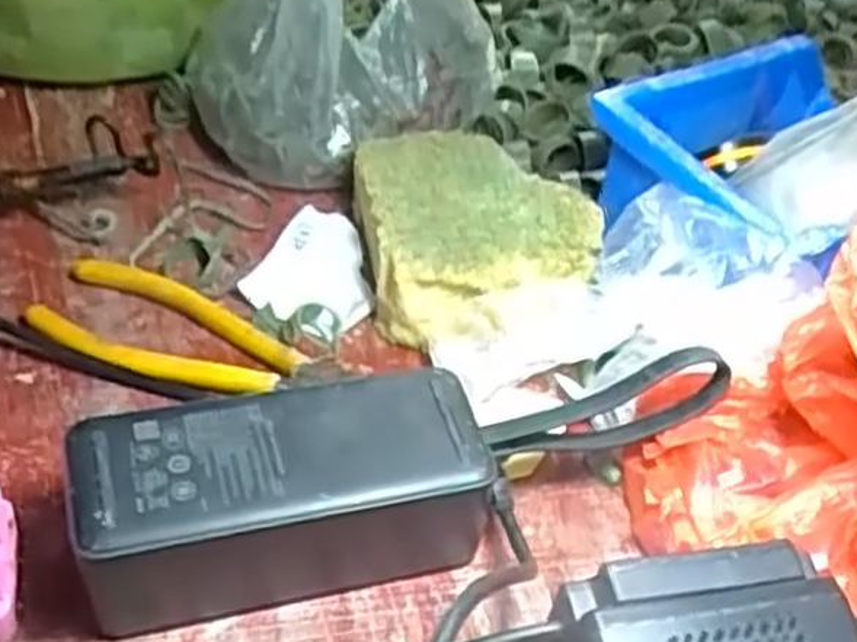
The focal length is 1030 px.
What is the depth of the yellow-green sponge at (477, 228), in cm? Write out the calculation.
Edges: (355, 220), (604, 220)
Real size ~ 10.9 cm
Apparent size = 604 - 355 = 249 px
Depth = focal length * real size / apparent size = 1030 * 10.9 / 249 = 45.1 cm
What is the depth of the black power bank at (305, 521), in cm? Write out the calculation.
Edges: (69, 534), (490, 464)
Real size ~ 14.0 cm
Apparent size = sqrt((490 - 69)**2 + (534 - 464)**2) = 427 px
Depth = focal length * real size / apparent size = 1030 * 14.0 / 427 = 33.8 cm
